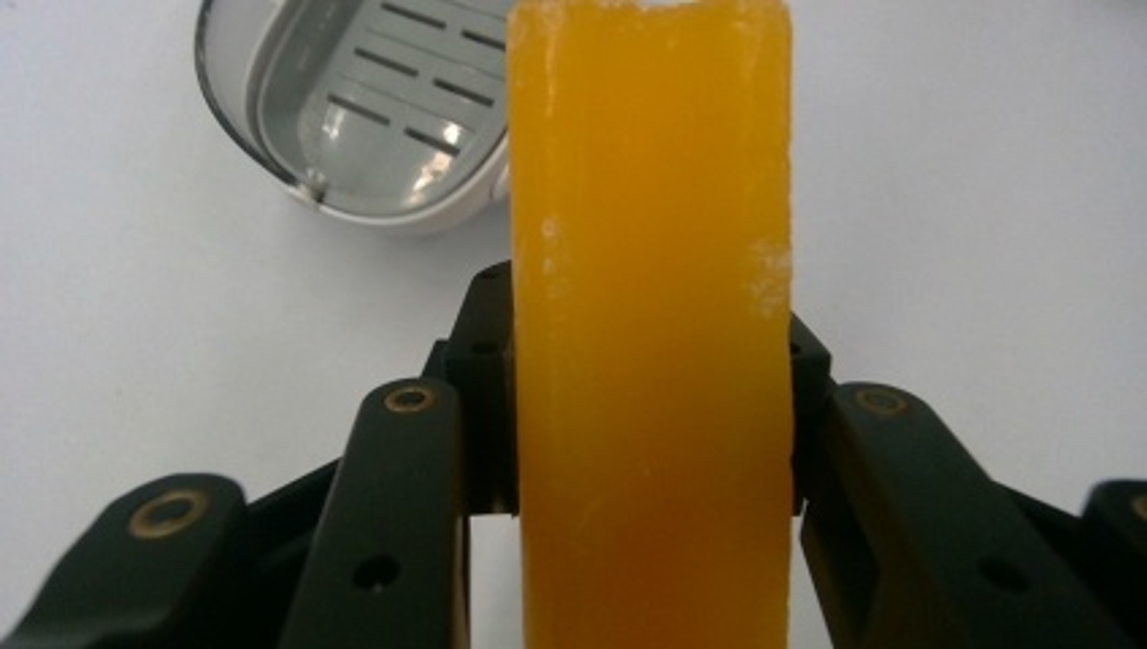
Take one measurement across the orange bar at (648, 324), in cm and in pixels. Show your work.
Physical span ≈ 3.4 cm
Endpoints: (514, 325), (784, 323)
Apparent span = √((784 − 514)² + (325 − 323)²) = 270 px
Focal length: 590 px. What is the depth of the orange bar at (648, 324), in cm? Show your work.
Depth = focal length × physical span ÷ apparent span = 590 × 3.4 ÷ 270 = 7.4 cm
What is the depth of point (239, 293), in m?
0.200
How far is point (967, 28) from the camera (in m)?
0.204
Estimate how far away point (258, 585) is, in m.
0.063
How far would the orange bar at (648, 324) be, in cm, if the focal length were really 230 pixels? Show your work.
Depth = focal length × physical span ÷ apparent span = 230 × 3.4 ÷ 270 = 2.9 cm
